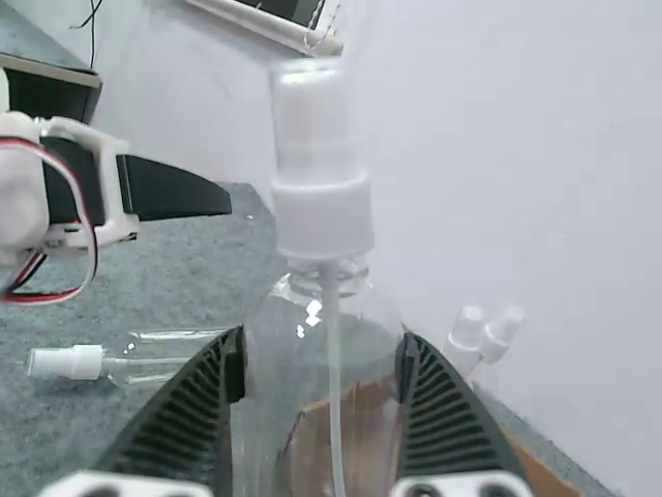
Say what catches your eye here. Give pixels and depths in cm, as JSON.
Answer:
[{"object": "held bottle", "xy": [322, 343], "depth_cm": 11.4}]

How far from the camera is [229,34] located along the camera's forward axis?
0.82 meters

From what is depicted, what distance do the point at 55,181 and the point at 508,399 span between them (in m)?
0.49

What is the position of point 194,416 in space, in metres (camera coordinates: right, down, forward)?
(-0.029, 0.033, 0.092)

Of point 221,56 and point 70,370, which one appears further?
point 221,56

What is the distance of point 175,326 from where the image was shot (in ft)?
1.38

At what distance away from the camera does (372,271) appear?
64.1cm

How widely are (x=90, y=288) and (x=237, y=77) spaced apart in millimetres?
509

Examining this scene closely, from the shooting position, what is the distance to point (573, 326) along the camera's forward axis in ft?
1.58

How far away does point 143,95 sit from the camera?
100.4 cm

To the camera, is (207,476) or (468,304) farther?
(468,304)

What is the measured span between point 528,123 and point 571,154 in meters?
0.06

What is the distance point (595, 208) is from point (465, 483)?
0.46 meters

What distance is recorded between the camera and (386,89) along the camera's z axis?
62.5 centimetres

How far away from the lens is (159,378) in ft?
1.17

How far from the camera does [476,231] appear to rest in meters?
0.55

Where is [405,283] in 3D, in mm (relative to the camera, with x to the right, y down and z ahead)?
(84, 44, 608)

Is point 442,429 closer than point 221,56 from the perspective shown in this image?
Yes
